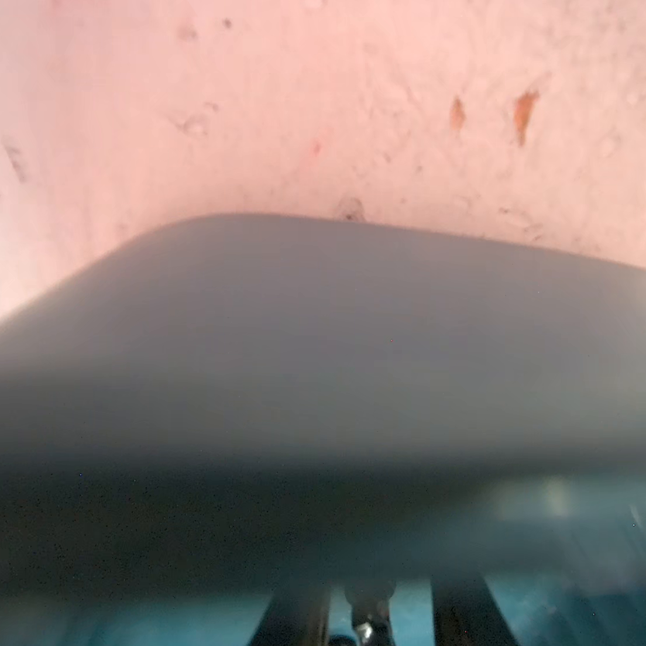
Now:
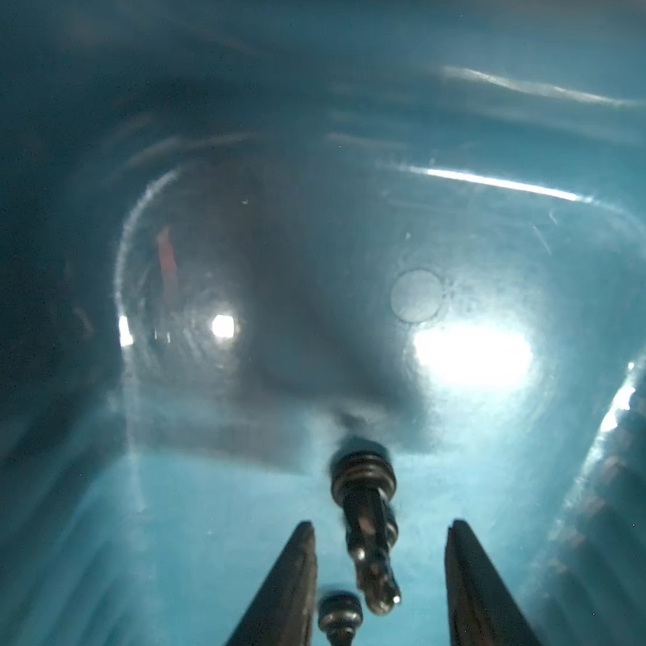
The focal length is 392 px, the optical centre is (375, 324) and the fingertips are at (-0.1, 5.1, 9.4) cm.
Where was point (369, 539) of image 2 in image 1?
[373, 616]
